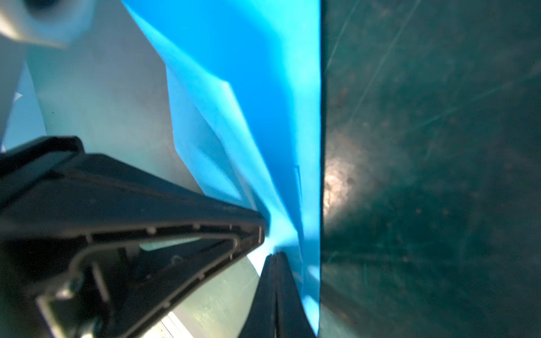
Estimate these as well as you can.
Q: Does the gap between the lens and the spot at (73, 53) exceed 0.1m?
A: Yes.
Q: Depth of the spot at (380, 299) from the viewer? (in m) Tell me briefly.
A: It's 0.071m away.
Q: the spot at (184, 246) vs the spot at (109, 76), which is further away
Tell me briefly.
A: The spot at (109, 76) lies farther out.
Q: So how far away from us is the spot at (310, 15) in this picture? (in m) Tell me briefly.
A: About 0.061m.
